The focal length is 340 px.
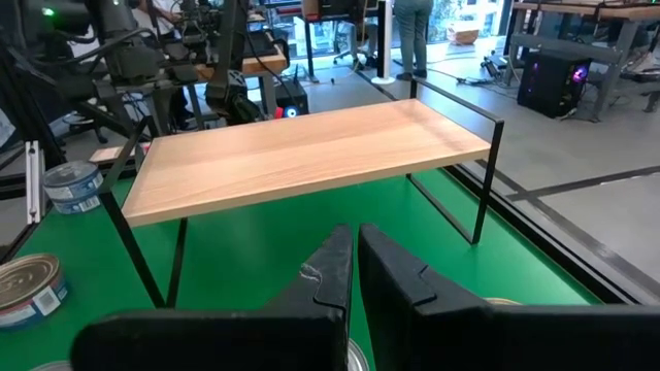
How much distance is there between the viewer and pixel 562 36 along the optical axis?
2808 millimetres

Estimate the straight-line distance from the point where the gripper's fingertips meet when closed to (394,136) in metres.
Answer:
0.323

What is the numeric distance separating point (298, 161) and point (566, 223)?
1719 millimetres

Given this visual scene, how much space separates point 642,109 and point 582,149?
1.030 meters

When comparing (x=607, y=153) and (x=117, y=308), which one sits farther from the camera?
(x=607, y=153)

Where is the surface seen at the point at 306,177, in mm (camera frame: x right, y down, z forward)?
(-20, -2, 346)

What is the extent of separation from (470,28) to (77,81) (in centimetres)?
433.1

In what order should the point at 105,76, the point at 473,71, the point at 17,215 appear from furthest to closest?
the point at 473,71 > the point at 17,215 > the point at 105,76

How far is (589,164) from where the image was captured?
2008 millimetres

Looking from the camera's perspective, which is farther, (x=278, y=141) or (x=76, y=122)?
(x=76, y=122)

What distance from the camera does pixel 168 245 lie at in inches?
19.07

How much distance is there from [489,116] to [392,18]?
352.4 cm

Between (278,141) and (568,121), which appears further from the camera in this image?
(568,121)

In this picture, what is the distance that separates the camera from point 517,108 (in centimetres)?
277.7

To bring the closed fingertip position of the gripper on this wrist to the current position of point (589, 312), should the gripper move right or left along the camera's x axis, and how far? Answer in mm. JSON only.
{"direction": "right", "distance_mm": 17}

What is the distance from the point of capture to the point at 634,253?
141.4cm

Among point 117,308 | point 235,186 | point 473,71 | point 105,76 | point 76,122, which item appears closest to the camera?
point 235,186

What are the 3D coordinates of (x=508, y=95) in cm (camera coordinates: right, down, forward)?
(170.1, -78.7, 305.9)

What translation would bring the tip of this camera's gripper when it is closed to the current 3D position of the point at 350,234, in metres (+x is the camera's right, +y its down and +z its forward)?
(-0.004, -0.003, -0.016)

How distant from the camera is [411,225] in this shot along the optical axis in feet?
1.609

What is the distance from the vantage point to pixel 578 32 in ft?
9.175

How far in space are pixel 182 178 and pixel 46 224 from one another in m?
0.385

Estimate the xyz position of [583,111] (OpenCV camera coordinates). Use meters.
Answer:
(2.072, -0.549, 2.637)

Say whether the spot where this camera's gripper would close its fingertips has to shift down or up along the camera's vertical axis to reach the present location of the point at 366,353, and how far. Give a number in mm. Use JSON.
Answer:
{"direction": "down", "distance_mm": 156}

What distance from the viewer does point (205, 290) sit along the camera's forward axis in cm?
41.0

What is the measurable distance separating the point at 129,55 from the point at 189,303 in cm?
34.6

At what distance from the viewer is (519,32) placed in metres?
3.193
